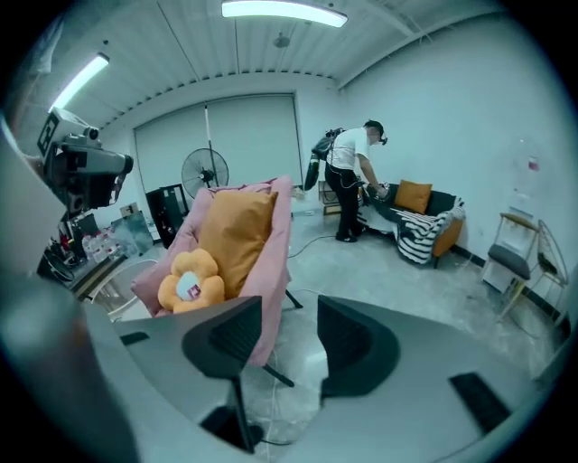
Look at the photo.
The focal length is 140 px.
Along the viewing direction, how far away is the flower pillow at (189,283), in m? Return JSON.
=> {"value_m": 0.43}
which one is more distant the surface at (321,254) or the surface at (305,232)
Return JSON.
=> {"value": "surface at (305,232)"}
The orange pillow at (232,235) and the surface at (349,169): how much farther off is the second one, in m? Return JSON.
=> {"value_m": 0.70}
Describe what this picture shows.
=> A wide-angle view past a gripper shows a room where someone leans over a sofa, with a pink seat holding cushions in the foreground.
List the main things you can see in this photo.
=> There is a pink chair with cushions, a standing fan, a person, a dark sofa, a striped blanket, chairs, ceiling lights and a black gripper.
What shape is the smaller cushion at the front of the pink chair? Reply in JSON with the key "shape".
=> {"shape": "flower"}
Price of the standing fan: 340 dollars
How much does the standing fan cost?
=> The standing fan costs 340 dollars.
